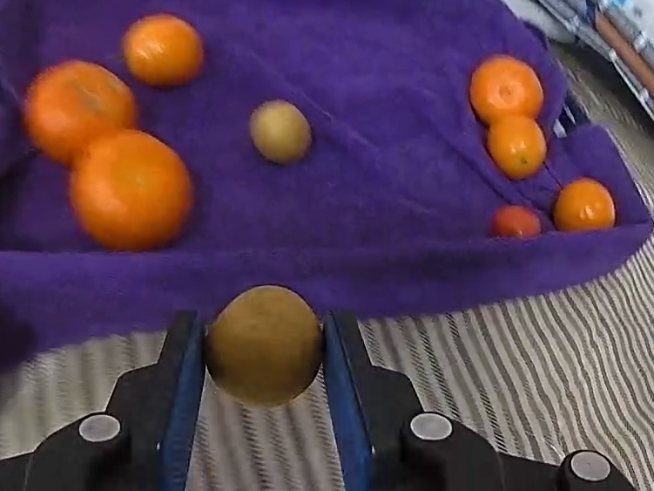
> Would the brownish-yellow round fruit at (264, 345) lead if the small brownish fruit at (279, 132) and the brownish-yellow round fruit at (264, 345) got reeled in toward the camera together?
Yes
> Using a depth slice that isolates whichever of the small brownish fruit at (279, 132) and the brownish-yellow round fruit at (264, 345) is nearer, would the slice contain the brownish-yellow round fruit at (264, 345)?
Yes
